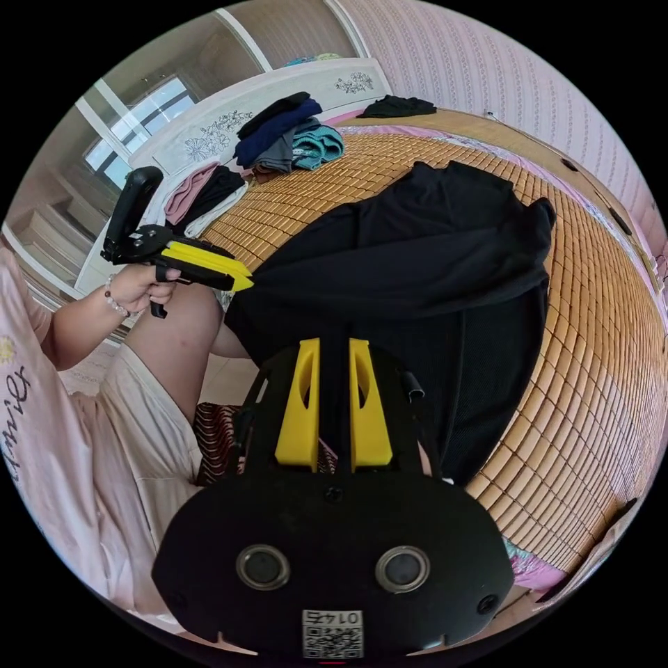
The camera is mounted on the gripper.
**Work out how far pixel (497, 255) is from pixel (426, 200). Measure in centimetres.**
Measured in 3D, the distance from pixel (497, 255) to pixel (426, 200) is 15.8cm.

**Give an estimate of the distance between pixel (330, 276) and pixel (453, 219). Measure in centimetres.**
The distance of pixel (330, 276) from pixel (453, 219) is about 21.8cm.

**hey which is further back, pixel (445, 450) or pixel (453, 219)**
In terms of distance to the camera, between pixel (445, 450) and pixel (453, 219) the larger belongs to pixel (453, 219).

